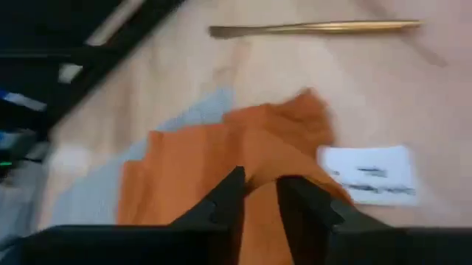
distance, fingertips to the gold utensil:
15.4 centimetres
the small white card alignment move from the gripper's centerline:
7.0 centimetres to the right, 2.1 centimetres down
